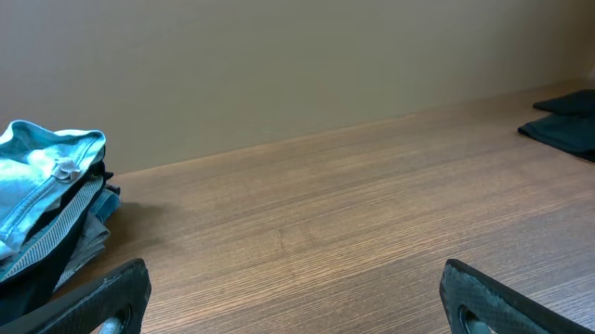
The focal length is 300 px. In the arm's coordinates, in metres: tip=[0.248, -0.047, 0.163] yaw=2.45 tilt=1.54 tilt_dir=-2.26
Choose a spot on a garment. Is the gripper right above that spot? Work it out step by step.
Garment: pixel (48, 158)
Going straight down, the gripper lands: below the image
Gap right in the image ≈ -0.268 m
Gap up in the image ≈ 0.213 m
Image right, in the arm's axes = (cos(yaw), sin(yaw)) = (cos(2.45), sin(2.45)) = (-0.770, 0.638)
Image up, in the arm's axes = (-sin(yaw), cos(yaw)) = (-0.638, -0.770)
Move = gap right · image right + gap up · image up = -0.268 · (-0.770, 0.638) + 0.213 · (-0.638, -0.770) = (0.070, -0.335) m
Goal = tip + move = (0.248, -0.047) + (0.070, -0.335) = (0.318, -0.382) m
Distance to move = √(0.070² + (-0.335)²) = 0.342 m
Lined up (within 0.02 m)? 0.342 ≥ 0.02, so no
